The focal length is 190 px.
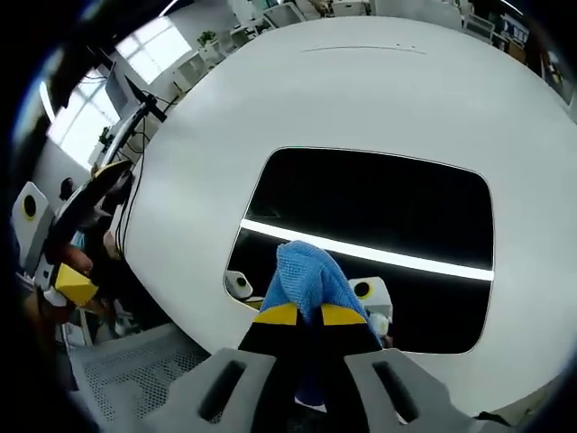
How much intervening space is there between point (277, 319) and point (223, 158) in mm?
213

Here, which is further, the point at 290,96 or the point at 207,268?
the point at 290,96

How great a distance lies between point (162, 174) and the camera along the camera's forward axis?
0.905 feet

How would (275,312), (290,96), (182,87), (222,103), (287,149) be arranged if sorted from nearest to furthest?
(275,312)
(287,149)
(290,96)
(222,103)
(182,87)

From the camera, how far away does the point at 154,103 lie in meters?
0.540

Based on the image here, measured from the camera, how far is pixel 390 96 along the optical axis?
0.188 meters

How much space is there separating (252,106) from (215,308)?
0.281m

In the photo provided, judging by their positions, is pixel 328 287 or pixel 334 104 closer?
pixel 328 287

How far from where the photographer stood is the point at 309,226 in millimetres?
152

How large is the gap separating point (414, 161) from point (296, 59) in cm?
34.3

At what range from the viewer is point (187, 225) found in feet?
0.666

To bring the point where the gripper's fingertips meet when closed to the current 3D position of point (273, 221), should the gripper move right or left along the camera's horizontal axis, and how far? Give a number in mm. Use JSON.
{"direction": "left", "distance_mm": 33}

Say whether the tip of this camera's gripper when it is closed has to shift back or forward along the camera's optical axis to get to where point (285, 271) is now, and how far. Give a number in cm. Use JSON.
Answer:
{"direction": "back", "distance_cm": 2.9}

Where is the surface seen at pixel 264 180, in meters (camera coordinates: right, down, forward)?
(-0.034, -0.038, 0.185)

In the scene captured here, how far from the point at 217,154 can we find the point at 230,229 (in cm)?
12.1

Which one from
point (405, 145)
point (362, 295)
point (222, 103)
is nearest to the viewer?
point (362, 295)

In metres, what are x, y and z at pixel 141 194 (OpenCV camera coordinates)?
(-0.321, -0.051, 0.289)

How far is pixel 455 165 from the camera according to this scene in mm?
132

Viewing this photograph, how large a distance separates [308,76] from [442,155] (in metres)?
0.244

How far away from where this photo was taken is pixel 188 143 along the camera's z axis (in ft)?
0.919

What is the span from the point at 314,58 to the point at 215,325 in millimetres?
464

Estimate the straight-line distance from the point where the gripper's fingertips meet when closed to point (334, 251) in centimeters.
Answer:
3.7

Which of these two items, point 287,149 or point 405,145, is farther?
point 287,149

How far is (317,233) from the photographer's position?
0.147 meters

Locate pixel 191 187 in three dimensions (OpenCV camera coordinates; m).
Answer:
(-0.146, -0.044, 0.227)

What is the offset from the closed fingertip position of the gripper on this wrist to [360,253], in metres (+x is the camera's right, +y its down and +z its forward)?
(0.034, -0.030, 0.004)

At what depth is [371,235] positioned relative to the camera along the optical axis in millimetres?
134
